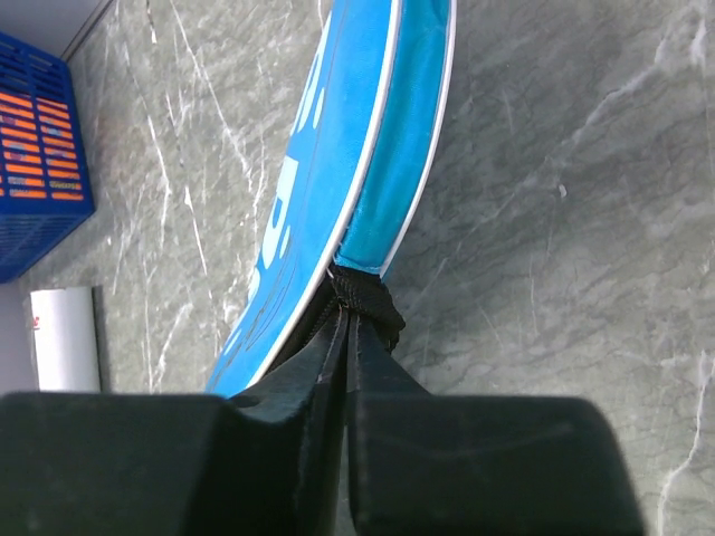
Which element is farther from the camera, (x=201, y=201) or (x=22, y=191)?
(x=22, y=191)

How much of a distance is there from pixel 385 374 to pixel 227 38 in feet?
1.404

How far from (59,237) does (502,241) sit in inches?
24.56

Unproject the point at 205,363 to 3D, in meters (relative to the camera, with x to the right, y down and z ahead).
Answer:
(-0.166, 0.101, 0.451)

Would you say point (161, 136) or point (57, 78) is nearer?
point (161, 136)

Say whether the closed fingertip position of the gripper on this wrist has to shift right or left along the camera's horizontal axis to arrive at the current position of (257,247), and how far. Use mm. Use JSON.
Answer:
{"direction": "left", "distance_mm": 93}

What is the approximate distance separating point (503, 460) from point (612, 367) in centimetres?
24.9

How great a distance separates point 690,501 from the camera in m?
0.223

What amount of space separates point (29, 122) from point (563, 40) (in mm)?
600

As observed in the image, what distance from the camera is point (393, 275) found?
12.59 inches

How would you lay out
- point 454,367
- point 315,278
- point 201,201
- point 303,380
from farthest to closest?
point 201,201
point 454,367
point 315,278
point 303,380

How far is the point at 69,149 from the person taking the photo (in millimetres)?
568

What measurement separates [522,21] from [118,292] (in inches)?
20.75

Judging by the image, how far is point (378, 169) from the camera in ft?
0.415

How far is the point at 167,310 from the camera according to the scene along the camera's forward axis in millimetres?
487

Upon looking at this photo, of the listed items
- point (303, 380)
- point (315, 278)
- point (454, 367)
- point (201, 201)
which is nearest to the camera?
point (303, 380)

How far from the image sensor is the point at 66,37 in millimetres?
590

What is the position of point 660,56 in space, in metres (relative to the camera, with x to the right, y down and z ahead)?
(0.153, -0.108, 0.225)

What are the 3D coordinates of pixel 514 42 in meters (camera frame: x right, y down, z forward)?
(0.091, -0.136, 0.266)

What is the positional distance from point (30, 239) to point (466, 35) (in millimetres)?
611

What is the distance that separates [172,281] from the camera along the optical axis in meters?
0.479

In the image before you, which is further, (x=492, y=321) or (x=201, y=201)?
(x=201, y=201)

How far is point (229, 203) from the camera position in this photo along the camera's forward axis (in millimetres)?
421

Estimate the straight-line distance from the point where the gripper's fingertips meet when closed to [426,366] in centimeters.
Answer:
17.2

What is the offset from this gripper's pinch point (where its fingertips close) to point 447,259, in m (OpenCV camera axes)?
(0.060, -0.023, 0.146)

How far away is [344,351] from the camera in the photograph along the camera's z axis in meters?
0.108

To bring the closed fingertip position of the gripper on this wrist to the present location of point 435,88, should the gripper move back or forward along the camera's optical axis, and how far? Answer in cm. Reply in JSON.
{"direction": "back", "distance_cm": 2.6}
